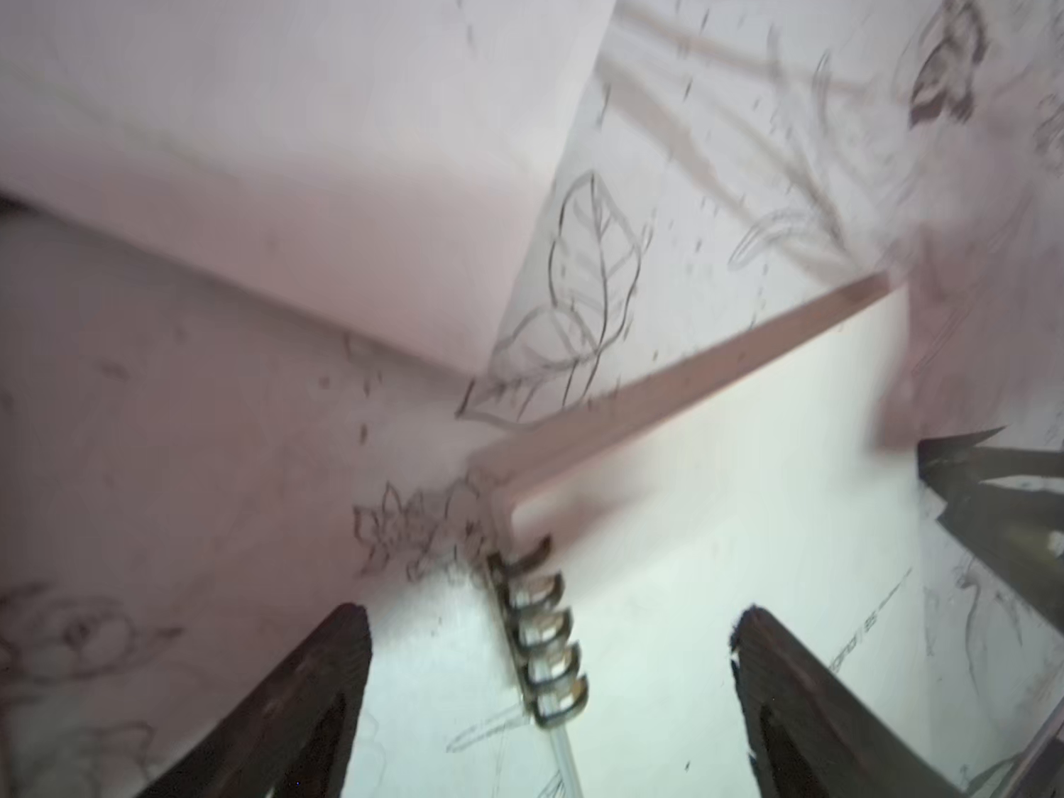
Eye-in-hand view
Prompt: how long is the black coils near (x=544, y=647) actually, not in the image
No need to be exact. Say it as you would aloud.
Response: two inches

